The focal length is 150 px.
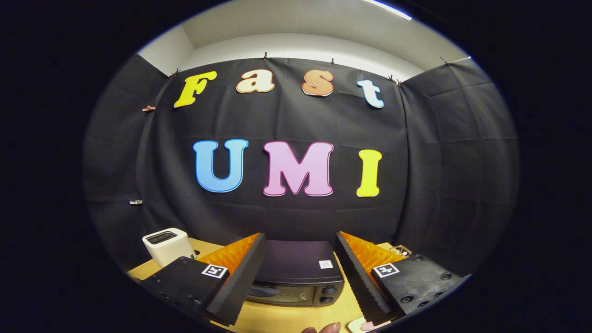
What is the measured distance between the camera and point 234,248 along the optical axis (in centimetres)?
10.3

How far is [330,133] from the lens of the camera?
2.651ft

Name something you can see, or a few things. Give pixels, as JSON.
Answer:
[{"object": "white toaster", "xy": [166, 245]}, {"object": "dark oven", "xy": [299, 273]}, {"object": "wooden table", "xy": [296, 319]}]

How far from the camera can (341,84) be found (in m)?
0.844

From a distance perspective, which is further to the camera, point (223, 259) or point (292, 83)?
point (292, 83)

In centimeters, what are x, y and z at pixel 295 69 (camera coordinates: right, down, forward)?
(-3.2, -80.4, 79.8)

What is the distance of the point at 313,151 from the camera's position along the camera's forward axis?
0.777 meters

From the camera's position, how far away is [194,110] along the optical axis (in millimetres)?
698

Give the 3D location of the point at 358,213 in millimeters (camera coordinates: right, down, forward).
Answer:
(335, 273, 799)

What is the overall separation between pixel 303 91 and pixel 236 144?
0.538m

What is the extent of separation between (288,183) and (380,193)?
565 mm

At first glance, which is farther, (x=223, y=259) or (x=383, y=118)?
(x=383, y=118)

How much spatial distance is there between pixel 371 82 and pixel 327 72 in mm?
374

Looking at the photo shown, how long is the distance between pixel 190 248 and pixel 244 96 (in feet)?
3.058

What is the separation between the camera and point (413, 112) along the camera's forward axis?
0.853 m

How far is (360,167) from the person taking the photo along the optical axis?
32.25 inches

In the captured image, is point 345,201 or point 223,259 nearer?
point 223,259

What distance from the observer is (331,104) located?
2.714ft
